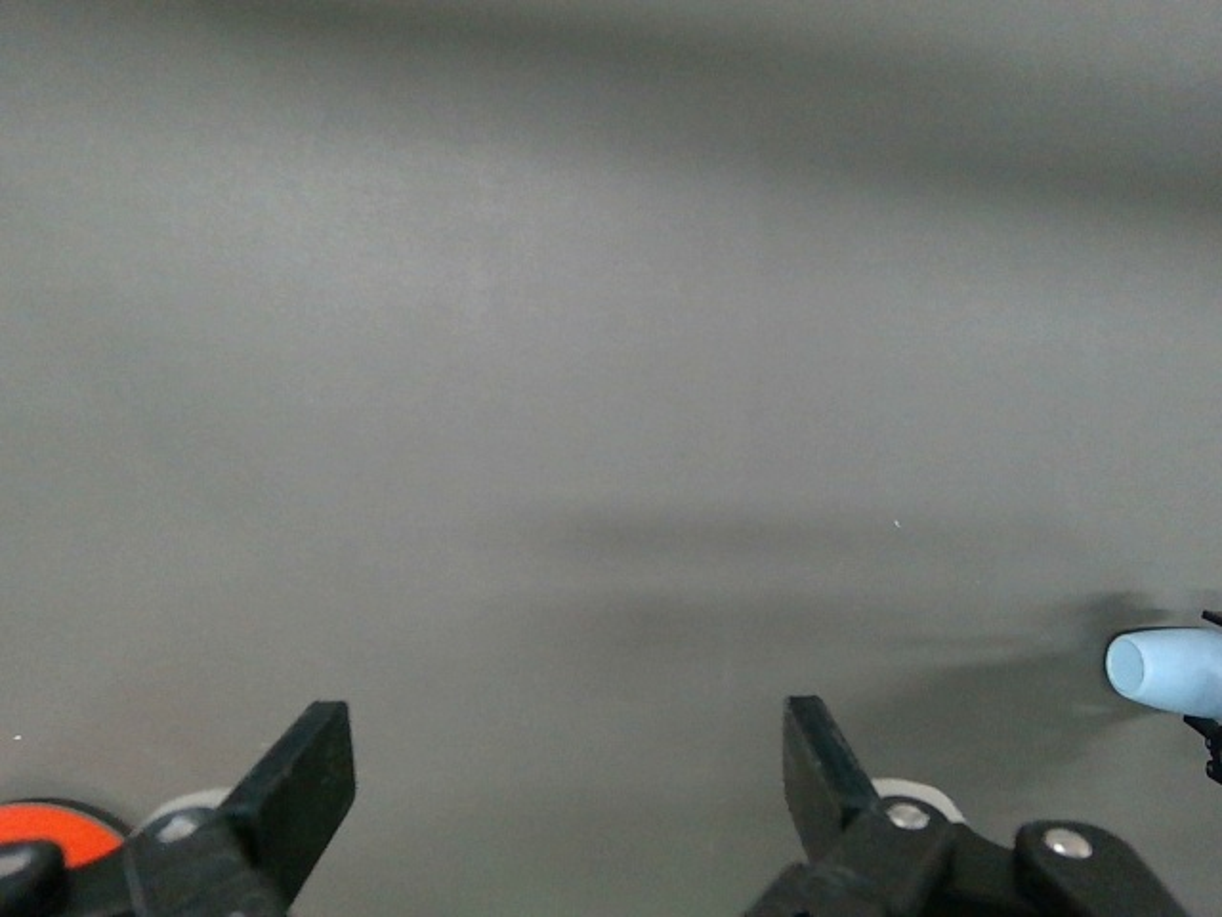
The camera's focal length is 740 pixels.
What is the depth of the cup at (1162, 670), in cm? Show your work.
True size ≈ 6.9 cm
Edge pixels: (1162, 627), (1162, 709)
Apparent size = 709 − 627 = 82 px
Depth = focal length × true size / apparent size = 740 × 6.9 / 82 = 62.3 cm
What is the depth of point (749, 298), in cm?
57.3
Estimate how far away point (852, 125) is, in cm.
55.9
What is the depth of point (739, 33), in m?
0.541
